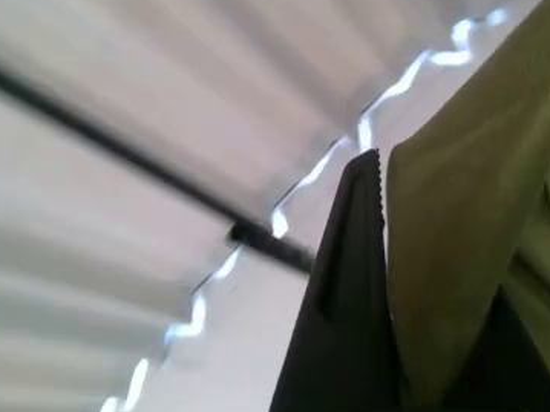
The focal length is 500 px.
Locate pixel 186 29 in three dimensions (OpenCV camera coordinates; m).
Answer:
(-0.203, -0.413, 1.178)

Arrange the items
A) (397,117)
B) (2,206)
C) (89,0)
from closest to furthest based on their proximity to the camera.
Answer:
(89,0) < (2,206) < (397,117)

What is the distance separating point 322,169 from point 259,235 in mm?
987

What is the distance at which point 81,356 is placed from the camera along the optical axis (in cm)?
157.0

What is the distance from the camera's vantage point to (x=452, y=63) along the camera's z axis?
141.6 centimetres

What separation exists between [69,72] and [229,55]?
364 millimetres

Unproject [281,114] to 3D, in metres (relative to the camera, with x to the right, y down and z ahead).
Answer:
(0.022, -0.266, 1.436)

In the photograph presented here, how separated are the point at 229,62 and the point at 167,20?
18.6 cm

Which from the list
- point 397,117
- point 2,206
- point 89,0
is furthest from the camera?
point 397,117

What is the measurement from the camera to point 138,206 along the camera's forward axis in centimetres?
141.0

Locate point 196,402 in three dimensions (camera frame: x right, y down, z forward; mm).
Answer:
(-222, 578, 1535)

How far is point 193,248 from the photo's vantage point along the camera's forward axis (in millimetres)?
1595

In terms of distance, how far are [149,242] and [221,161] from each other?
0.315 m

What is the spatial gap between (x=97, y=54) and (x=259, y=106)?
1.429ft

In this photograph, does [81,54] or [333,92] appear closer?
[81,54]

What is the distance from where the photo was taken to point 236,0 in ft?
3.874

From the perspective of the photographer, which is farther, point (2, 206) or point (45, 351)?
point (45, 351)

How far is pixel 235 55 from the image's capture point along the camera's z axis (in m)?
1.266

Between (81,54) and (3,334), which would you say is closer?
(81,54)

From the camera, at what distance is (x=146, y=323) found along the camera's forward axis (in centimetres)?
161.5

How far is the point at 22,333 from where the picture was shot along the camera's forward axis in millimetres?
1432

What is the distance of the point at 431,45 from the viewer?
143.8 cm

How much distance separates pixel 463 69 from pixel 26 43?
1.098 metres
